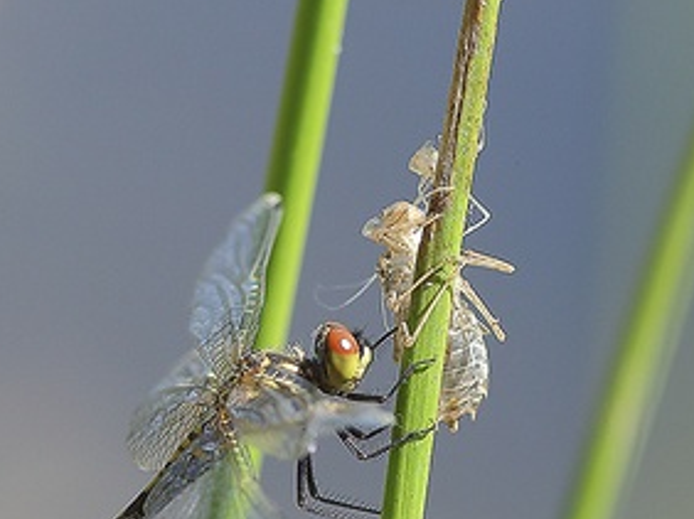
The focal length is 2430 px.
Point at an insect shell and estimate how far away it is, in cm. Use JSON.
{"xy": [463, 296], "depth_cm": 17.2}
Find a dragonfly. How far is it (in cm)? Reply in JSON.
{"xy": [232, 429], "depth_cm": 20.1}
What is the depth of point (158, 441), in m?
0.20
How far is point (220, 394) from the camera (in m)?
0.20
